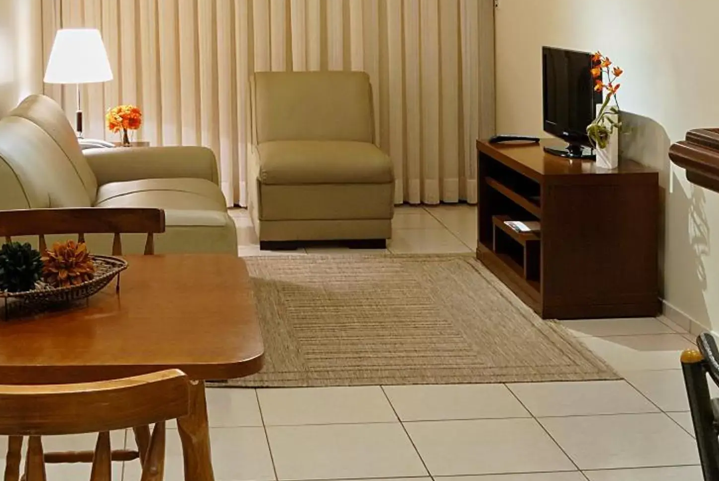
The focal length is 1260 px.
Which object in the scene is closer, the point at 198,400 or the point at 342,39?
the point at 198,400

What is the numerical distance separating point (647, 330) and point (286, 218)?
2.12 meters

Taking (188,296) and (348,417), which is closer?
(188,296)

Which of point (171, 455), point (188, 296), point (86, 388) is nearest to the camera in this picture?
point (86, 388)

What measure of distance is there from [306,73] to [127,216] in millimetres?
4308

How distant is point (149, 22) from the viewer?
764 centimetres

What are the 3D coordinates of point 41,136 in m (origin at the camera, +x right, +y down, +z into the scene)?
(-1.28, -0.42, 4.99)

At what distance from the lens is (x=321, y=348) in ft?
16.2

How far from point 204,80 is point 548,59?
92.2 inches

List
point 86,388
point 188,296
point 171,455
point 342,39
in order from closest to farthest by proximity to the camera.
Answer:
1. point 86,388
2. point 188,296
3. point 171,455
4. point 342,39

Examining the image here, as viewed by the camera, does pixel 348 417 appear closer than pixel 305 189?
Yes

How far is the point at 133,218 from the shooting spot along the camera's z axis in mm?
3163

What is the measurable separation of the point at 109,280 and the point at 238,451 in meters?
1.37

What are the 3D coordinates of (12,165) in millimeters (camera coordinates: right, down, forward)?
(-1167, -252, 4151)

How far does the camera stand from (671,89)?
523 centimetres

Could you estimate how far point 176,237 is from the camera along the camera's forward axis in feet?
15.1

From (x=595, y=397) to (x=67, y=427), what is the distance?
9.55ft

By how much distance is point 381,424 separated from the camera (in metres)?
4.12

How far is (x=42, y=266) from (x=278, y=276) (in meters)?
3.54

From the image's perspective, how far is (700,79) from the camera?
16.3ft

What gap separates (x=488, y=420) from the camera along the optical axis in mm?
4175

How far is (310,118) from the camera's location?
7265mm

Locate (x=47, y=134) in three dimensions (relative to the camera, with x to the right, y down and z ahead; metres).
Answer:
(-1.31, -0.44, 5.19)
